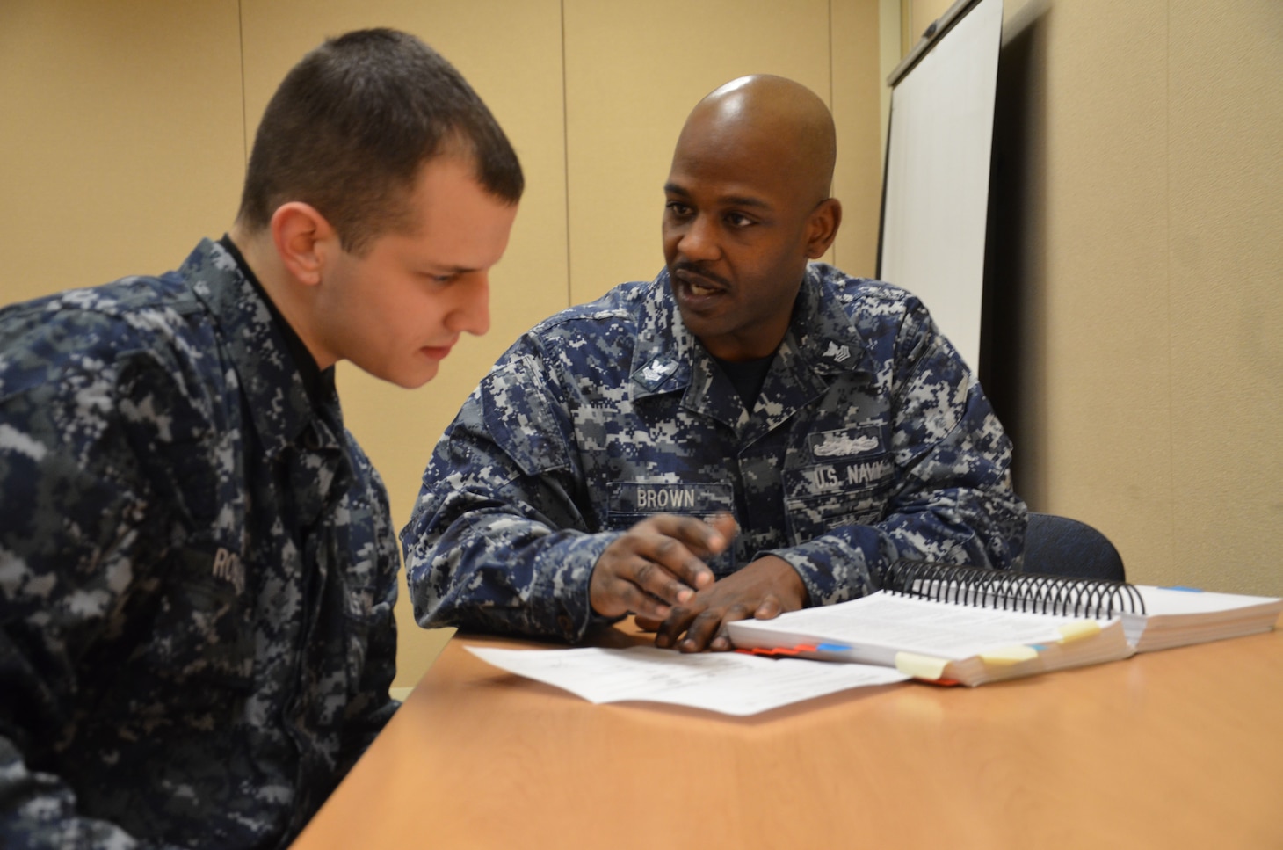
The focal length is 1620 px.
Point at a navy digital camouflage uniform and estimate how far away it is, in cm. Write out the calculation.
Location: (699, 448)
Endpoints: (423, 495), (997, 423)
Span in pixels = sqrt((997 - 423)^2 + (495 - 423)^2) = 578 px
Real span ≈ 53.1 cm
Distance = focal length * real span / span in pixels = 1620 * 53.1 / 578 = 148.8 cm
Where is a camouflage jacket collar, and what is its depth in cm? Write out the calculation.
Location: (788, 374)
Endpoints: (634, 364), (867, 348)
Span in pixels = sqrt((867 - 634)^2 + (364 - 348)^2) = 234 px
Real span ≈ 22.1 cm
Distance = focal length * real span / span in pixels = 1620 * 22.1 / 234 = 153.0 cm
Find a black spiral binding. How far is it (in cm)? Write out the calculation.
Location: (1014, 591)
Endpoints: (886, 578), (1142, 604)
Span in pixels = sqrt((1142 - 886)^2 + (604 - 578)^2) = 257 px
Real span ≈ 19.5 cm
Distance = focal length * real span / span in pixels = 1620 * 19.5 / 257 = 122.9 cm
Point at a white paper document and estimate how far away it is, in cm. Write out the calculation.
Location: (684, 677)
Endpoints: (468, 650), (907, 677)
Span in pixels = sqrt((907 - 468)^2 + (677 - 650)^2) = 440 px
Real span ≈ 29.8 cm
Distance = focal length * real span / span in pixels = 1620 * 29.8 / 440 = 109.7 cm
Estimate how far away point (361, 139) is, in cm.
105.0
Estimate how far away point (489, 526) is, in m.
1.318
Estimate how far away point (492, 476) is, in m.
1.387
